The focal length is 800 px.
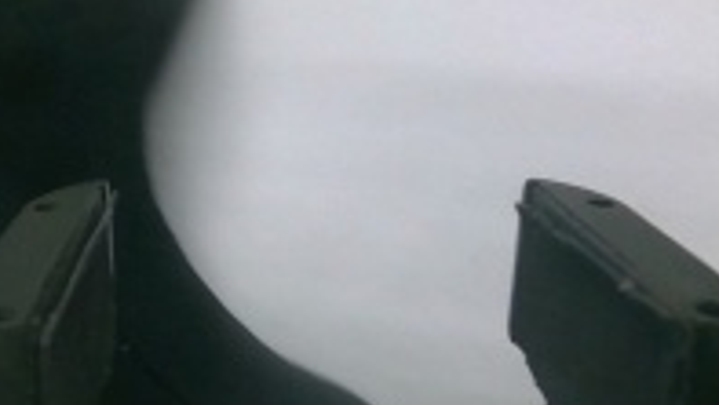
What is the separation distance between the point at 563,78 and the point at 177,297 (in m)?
0.10

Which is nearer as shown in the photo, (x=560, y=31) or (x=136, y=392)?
(x=136, y=392)

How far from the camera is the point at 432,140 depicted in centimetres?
17.6

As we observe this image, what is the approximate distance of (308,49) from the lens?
0.19m

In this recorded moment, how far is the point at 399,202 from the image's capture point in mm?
168

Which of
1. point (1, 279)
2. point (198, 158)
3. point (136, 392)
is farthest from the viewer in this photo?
point (198, 158)

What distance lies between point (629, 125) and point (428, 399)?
0.07 metres

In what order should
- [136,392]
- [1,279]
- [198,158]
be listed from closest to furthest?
[1,279]
[136,392]
[198,158]

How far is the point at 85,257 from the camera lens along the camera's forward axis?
7.8 cm

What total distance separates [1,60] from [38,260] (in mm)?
134

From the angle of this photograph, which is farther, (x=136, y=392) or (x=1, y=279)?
(x=136, y=392)

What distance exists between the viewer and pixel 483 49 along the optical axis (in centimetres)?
19.0

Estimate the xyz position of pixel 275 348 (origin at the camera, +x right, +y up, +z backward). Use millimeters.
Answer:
(-16, -28, -151)

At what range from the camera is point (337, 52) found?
0.629 feet

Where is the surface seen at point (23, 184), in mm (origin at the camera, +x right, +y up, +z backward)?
(-77, 4, -174)

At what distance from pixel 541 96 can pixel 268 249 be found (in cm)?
6.9

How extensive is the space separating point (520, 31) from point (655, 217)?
0.06 meters

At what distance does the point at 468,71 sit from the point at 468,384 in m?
0.07

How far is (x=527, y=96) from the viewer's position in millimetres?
181

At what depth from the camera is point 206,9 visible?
20.2 cm

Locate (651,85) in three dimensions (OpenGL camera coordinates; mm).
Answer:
(62, 25, -182)

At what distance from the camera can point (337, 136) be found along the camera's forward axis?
17.8cm

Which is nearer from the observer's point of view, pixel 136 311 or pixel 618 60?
pixel 136 311
